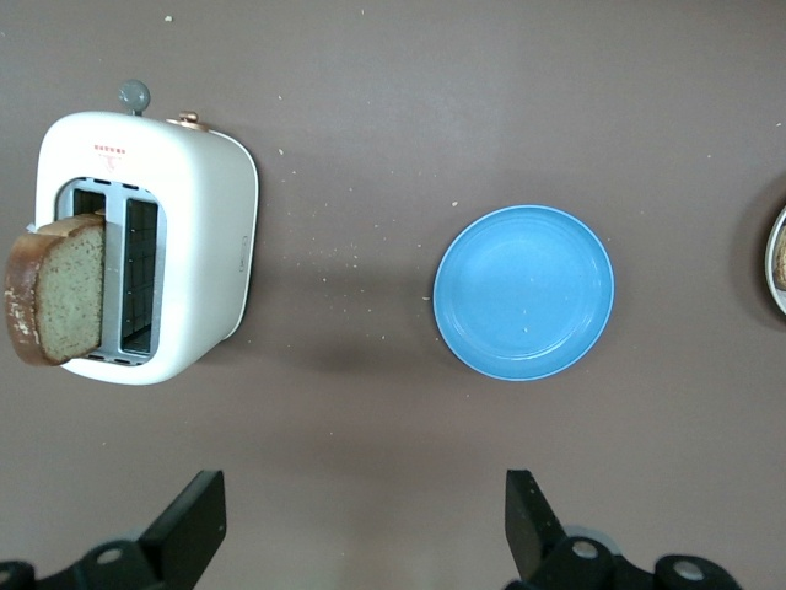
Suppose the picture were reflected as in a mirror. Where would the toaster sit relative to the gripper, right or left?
right

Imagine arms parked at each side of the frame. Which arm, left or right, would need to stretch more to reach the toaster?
right

